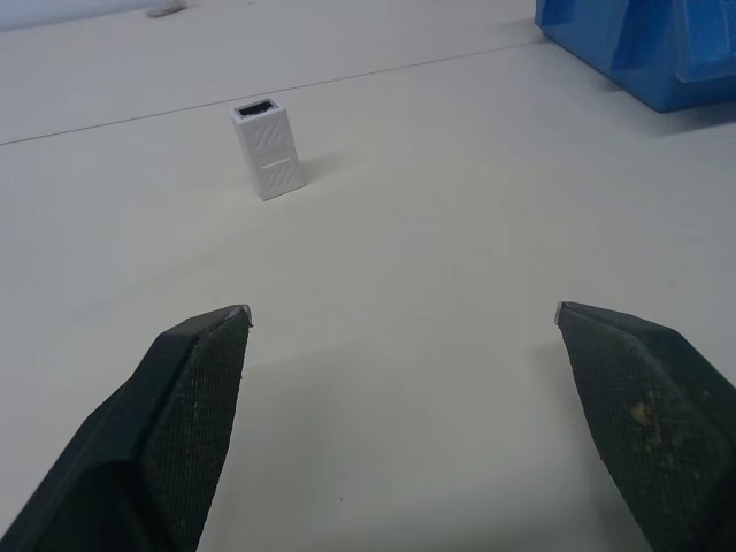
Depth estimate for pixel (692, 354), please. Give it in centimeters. About 6.8 cm.
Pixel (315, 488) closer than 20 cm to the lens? Yes.
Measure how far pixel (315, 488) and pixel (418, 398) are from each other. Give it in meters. About 0.032 m.
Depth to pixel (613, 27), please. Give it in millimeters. About 210 mm.
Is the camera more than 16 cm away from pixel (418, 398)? No.
